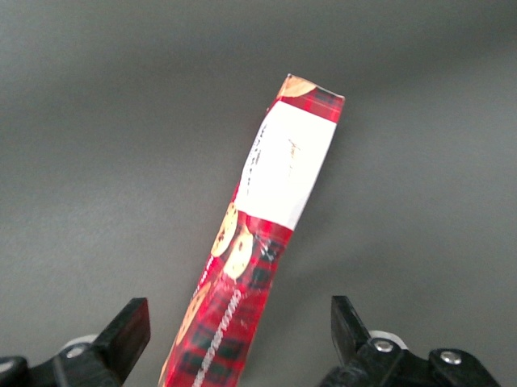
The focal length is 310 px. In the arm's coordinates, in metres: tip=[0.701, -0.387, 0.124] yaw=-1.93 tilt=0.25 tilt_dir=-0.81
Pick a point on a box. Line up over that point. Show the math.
Box: at (258, 242)
Where the gripper would land: (235, 283)
Gap right in the picture: about 0.015 m
Gap up in the picture: about 0.025 m
Picture right, in the arm's axes = (cos(yaw), sin(yaw)) = (cos(-1.93), sin(-1.93)) = (-0.352, -0.936)
Picture up, in the arm's axes = (-sin(yaw), cos(yaw)) = (0.936, -0.352)
Move = gap right * picture right + gap up * picture up = 0.015 * (-0.352, -0.936) + 0.025 * (0.936, -0.352) = (0.018, -0.023) m
Target = tip + move = (0.701, -0.387) + (0.018, -0.023) = (0.719, -0.410) m
Length of the move = sqrt(0.018^2 + (-0.023)^2) = 0.029 m
Lined up to begin with (within 0.02 m)? 0.029 >= 0.02, so no
